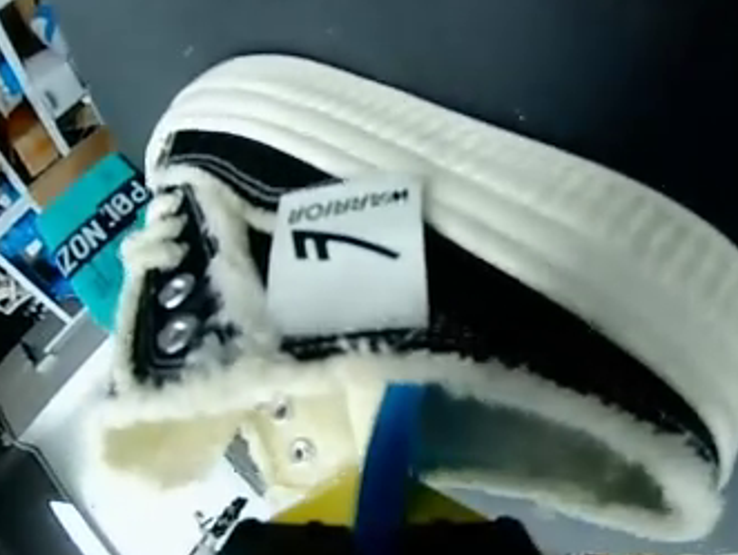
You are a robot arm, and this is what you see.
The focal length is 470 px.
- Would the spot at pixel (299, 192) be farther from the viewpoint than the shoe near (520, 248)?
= yes
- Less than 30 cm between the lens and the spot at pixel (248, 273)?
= yes
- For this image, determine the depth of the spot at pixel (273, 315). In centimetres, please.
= 10.6
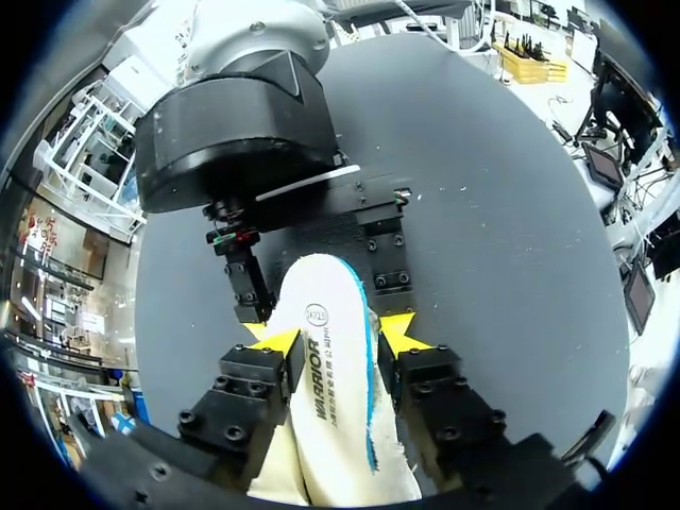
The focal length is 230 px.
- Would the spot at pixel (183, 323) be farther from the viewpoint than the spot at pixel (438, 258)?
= yes
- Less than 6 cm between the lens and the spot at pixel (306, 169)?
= no
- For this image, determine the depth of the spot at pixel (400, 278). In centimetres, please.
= 10.9
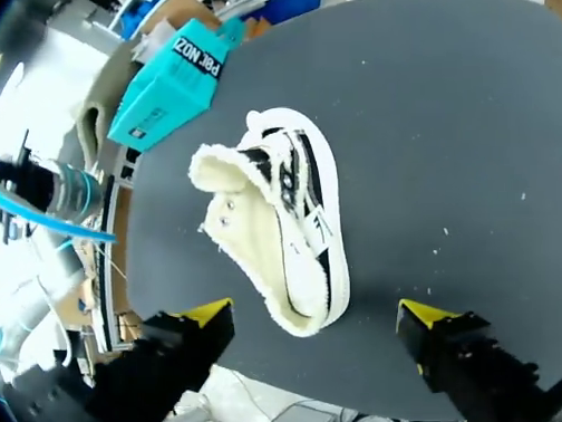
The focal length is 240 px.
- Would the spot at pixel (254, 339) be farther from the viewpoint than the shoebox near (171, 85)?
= no
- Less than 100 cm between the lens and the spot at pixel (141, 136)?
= yes
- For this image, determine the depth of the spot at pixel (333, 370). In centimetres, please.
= 21.6
